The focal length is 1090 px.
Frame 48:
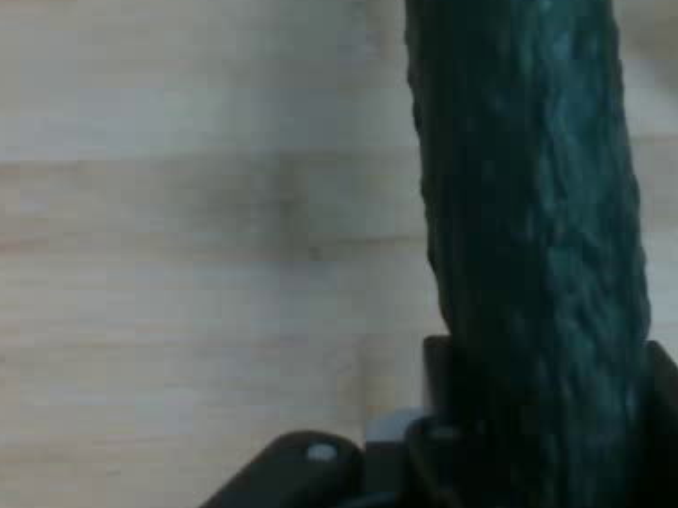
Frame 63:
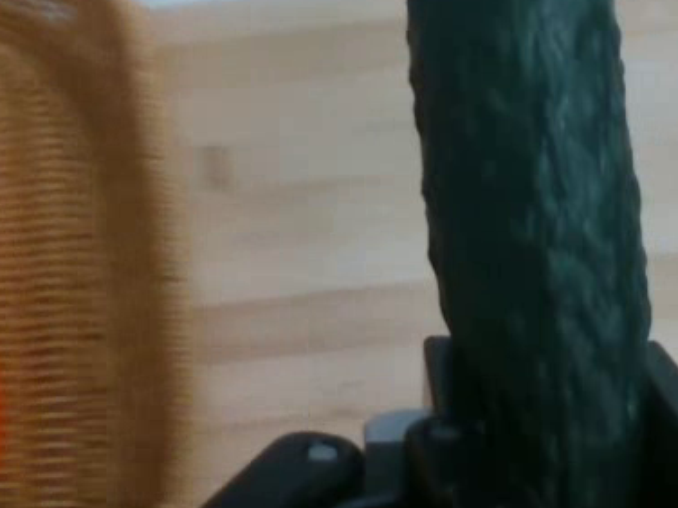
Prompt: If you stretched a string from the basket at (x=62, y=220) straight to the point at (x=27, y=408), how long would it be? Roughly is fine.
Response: 3 inches.

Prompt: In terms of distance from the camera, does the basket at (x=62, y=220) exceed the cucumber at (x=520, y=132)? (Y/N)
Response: Y.

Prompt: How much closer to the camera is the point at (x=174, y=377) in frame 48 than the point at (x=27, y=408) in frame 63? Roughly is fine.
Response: 6 inches.

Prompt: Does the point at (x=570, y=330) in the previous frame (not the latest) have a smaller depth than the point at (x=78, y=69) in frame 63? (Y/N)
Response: Y.

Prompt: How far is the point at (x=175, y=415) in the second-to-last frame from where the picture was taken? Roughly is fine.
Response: 11 inches.

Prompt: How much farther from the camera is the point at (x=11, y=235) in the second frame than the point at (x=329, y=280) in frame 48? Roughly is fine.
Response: 6 inches.

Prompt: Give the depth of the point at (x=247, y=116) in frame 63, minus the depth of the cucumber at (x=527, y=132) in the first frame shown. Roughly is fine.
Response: 12 inches.

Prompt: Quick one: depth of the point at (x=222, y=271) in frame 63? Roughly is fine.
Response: 17 inches.

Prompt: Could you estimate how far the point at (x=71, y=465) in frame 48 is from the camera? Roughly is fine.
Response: 11 inches.

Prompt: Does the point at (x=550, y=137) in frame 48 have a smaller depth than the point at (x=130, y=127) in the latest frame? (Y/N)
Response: Y.

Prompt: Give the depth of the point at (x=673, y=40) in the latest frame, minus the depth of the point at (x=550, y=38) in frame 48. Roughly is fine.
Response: 12 inches.

